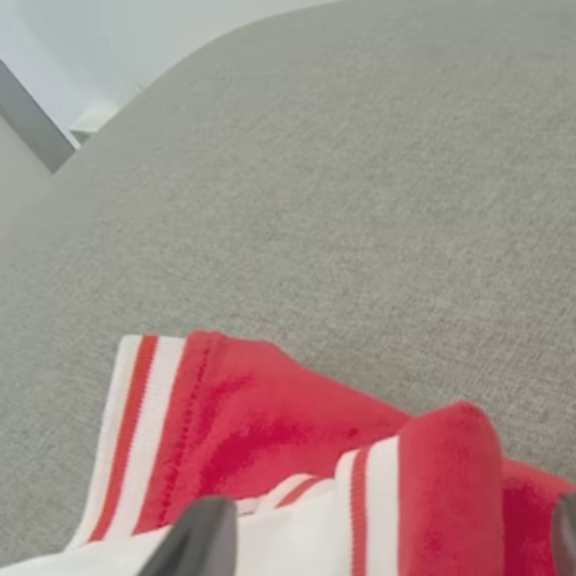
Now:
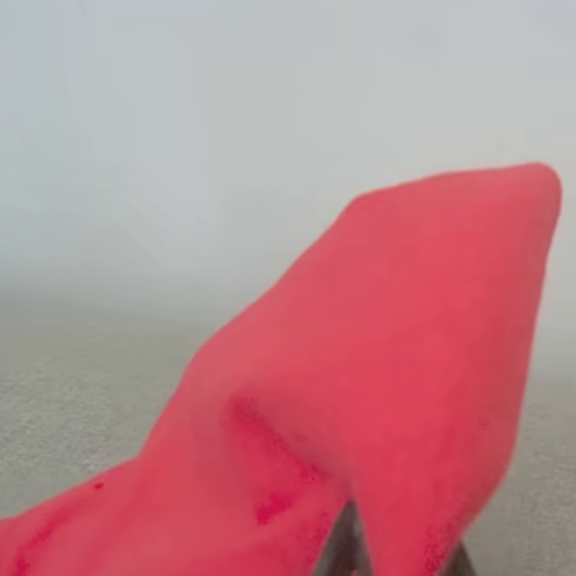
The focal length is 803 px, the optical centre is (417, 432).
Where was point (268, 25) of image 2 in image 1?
out of view
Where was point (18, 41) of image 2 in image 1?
out of view
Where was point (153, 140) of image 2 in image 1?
out of view
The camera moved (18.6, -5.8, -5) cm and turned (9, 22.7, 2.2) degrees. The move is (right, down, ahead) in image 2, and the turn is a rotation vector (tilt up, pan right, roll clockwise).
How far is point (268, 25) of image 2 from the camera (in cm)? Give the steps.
In image 1: out of view, so can't triangulate
Depth by eye ~ 40.6 cm
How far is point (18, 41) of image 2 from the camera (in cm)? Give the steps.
In image 1: out of view, so can't triangulate
Depth by eye ~ 45.4 cm
